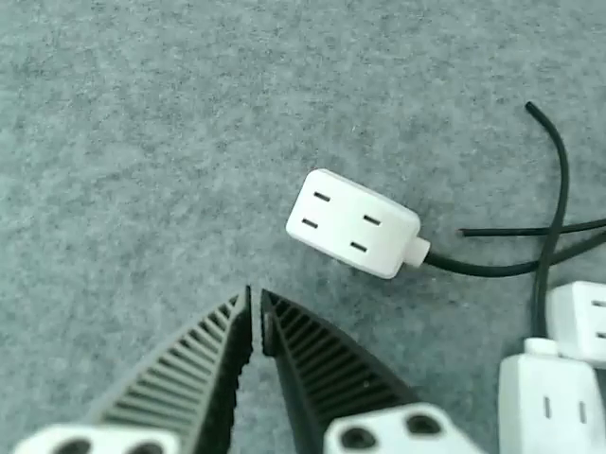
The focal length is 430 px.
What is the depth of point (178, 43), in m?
0.24
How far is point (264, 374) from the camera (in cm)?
16.7
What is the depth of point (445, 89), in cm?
23.2
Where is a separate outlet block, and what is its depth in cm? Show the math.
Location: (342, 218)
Opposite edges: (297, 198), (424, 257)
Apparent size = sqrt((424 - 297)**2 + (257 - 198)**2) = 140 px
Actual size ~ 5.6 cm
Distance from the camera = focal length * actual size / apparent size = 430 * 5.6 / 140 = 17.2 cm
